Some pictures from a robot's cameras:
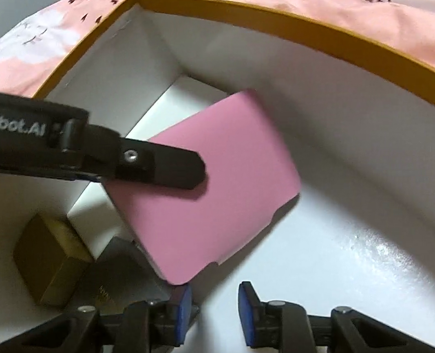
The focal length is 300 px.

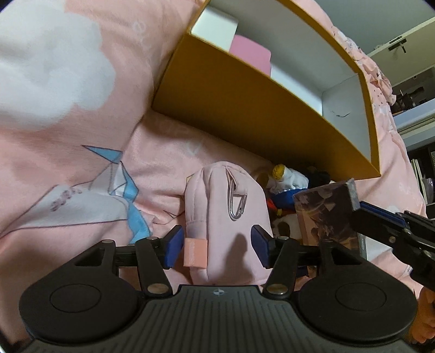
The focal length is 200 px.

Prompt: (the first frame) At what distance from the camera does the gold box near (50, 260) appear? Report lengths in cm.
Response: About 18.2 cm.

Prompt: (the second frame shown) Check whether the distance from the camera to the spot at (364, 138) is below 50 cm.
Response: Yes.

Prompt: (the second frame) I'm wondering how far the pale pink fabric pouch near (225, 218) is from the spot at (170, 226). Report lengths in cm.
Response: About 4.7 cm.

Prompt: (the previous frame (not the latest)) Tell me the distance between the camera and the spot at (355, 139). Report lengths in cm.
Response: About 14.5 cm.

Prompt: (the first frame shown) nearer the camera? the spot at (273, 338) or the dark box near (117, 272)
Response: The spot at (273, 338).

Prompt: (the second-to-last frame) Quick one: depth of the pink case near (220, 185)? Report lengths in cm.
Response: About 16.1 cm.

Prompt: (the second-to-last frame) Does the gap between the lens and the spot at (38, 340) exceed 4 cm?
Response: Yes.

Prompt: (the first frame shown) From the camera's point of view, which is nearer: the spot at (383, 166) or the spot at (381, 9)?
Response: The spot at (383, 166).

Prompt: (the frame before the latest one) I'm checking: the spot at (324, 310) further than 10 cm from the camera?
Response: Yes.

